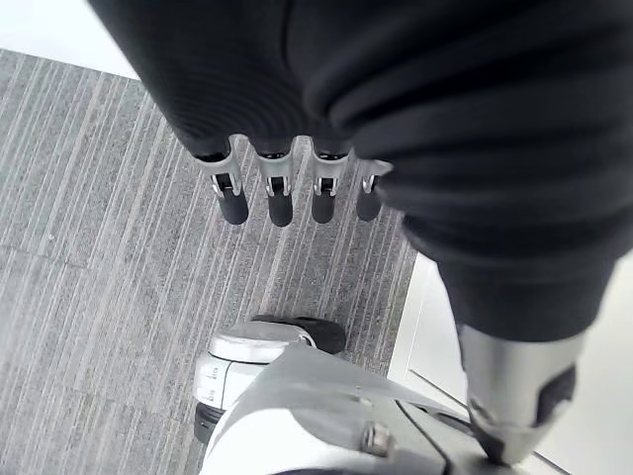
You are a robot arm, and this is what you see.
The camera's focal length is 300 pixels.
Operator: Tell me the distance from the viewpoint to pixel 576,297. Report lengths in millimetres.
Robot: 63 mm
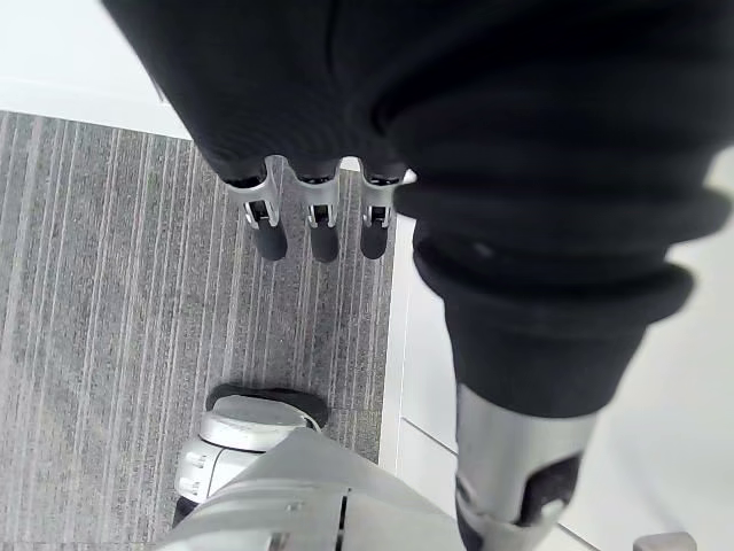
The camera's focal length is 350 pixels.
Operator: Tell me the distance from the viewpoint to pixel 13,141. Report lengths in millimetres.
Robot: 459 mm
